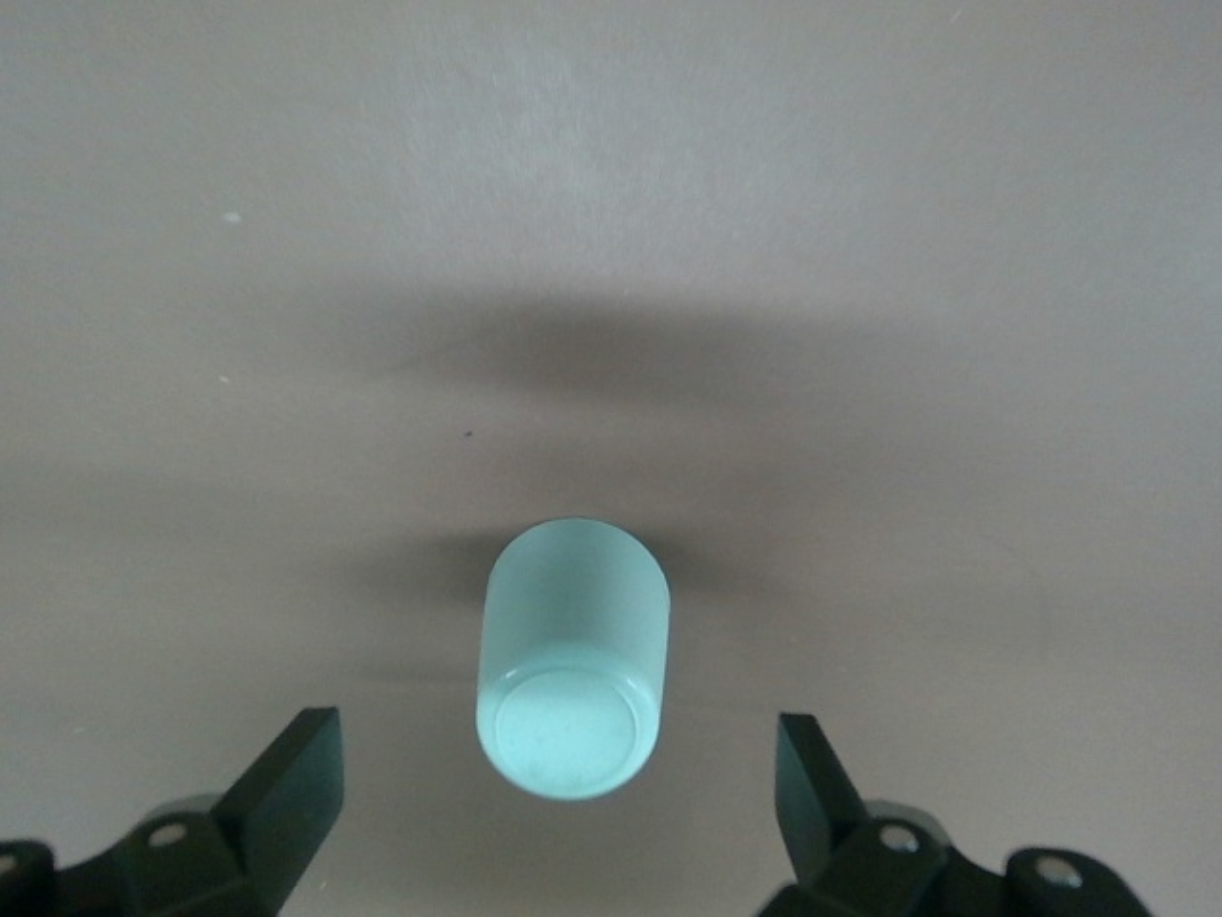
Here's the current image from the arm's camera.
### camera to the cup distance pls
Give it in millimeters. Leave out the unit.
218

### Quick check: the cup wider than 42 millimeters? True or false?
true

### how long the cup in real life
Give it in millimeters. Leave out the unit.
103

